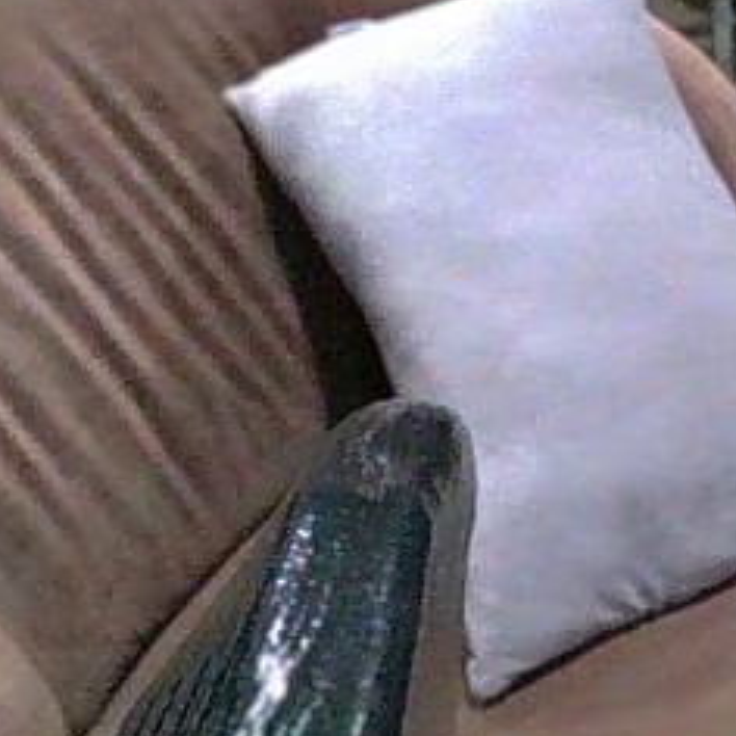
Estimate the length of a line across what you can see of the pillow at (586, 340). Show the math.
Real size ≈ 38.1 cm
Endpoints: (446, 1), (691, 595)
Apparent size = √((691 − 446)² + (595 − 1)²) = 643 px
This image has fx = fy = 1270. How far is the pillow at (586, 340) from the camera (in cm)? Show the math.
Distance from the camera = focal length × real size ÷ apparent size = 1270 × 38.1 ÷ 643 = 75.3 cm
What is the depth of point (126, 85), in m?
0.770
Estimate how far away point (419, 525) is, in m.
0.075
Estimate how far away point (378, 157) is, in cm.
72.3
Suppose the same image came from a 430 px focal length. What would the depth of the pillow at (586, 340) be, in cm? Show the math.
Distance from the camera = focal length × real size ÷ apparent size = 430 × 38.1 ÷ 643 = 25.5 cm
